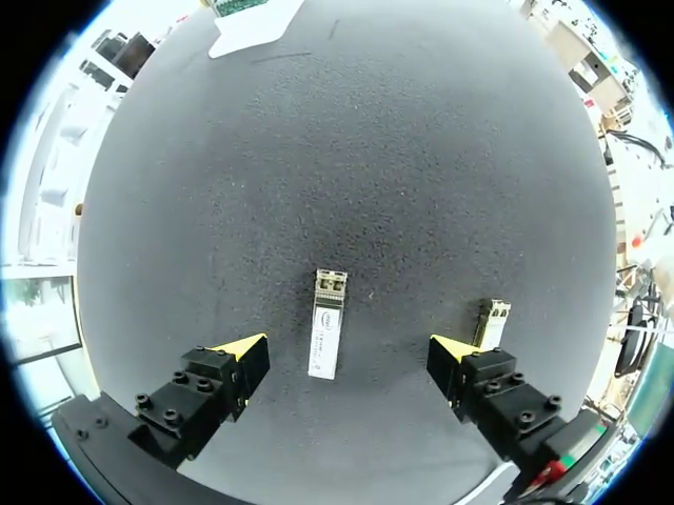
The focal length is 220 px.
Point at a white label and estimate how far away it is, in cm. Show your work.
Position in the image: (323, 349)
Edge pixels: (310, 341), (339, 344)
Size in pixels = √((339 - 310)² + (344 - 341)²) = 29 px
Real size ≈ 1.4 cm
Depth = focal length · real size / size in pixels = 220 · 1.4 / 29 = 10.6 cm
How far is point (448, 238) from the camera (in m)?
0.109
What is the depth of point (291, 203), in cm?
11.3
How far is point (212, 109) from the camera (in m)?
0.117
